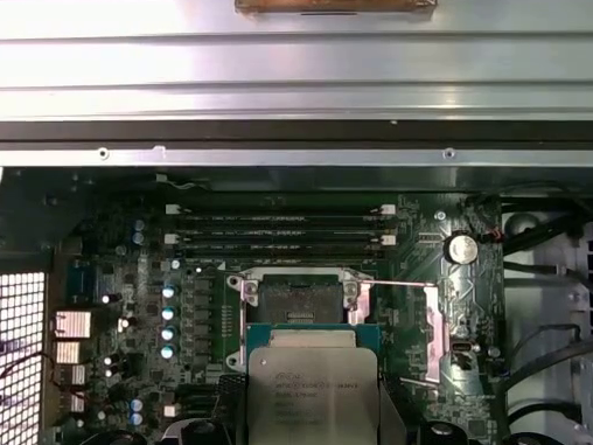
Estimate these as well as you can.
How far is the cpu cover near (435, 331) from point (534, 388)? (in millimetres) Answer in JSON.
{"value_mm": 118}

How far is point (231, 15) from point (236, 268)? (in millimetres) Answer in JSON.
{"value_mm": 198}

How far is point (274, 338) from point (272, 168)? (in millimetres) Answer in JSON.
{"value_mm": 68}

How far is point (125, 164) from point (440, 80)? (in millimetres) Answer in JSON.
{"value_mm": 265}

